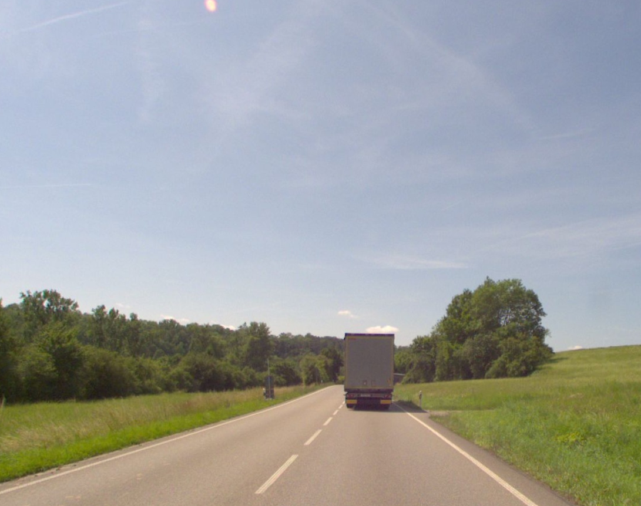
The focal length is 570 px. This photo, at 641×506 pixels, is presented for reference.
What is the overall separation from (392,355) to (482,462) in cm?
1790

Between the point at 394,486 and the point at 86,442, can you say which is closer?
the point at 394,486

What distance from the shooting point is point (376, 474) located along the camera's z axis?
9026mm

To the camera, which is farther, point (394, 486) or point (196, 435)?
point (196, 435)

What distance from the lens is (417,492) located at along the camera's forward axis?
7.22 metres

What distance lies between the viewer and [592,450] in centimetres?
1086

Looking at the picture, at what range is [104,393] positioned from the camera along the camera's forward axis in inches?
2677

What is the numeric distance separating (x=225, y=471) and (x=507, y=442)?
6.94 meters

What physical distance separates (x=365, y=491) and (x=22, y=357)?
5302cm

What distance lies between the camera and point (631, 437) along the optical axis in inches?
450

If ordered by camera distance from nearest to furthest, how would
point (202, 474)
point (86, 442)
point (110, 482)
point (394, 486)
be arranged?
point (394, 486) < point (110, 482) < point (202, 474) < point (86, 442)

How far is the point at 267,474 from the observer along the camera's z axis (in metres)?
9.03

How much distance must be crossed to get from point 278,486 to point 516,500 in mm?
3358

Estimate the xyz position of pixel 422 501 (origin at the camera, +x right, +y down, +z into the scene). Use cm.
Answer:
(131, 310, 676)

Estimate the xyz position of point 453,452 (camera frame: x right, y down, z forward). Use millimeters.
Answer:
(2856, 4146, 11390)

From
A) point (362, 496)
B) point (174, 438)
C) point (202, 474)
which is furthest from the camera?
point (174, 438)

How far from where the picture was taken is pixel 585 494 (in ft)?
22.4

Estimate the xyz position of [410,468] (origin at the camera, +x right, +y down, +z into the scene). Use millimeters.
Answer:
(1590, 3687, 9399)

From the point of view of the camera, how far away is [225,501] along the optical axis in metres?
6.93

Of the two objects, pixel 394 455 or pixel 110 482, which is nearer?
pixel 110 482

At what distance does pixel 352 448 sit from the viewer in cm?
1228

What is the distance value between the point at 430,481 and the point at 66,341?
56989 millimetres

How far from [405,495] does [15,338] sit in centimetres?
4975
